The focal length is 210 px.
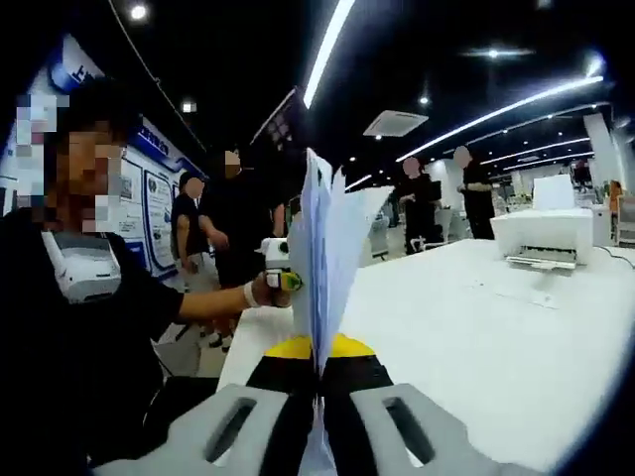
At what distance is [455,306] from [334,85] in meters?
3.064

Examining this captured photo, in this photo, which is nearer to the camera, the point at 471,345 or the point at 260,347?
the point at 471,345

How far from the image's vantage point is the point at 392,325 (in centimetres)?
34.6

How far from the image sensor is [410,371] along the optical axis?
0.689 feet

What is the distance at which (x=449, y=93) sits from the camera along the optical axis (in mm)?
2247

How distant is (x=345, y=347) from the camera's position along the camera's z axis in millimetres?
92

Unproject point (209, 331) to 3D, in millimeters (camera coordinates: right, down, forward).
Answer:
(-1122, 944, 1826)

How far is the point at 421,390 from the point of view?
6.71 inches

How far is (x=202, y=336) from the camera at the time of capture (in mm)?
1856

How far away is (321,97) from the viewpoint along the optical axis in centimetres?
260.0

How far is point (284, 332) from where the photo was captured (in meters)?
0.392

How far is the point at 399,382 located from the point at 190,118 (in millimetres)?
3621

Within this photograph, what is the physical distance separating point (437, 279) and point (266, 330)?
18.85 inches

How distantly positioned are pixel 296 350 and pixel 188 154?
3.881 metres

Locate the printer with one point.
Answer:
(544,236)

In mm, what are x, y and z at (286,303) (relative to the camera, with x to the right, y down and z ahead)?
(-64, 128, 410)

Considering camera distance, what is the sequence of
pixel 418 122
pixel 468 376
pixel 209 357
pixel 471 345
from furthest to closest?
1. pixel 418 122
2. pixel 209 357
3. pixel 471 345
4. pixel 468 376

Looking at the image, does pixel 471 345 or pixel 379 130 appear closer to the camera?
pixel 471 345

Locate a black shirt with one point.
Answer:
[90, 337]
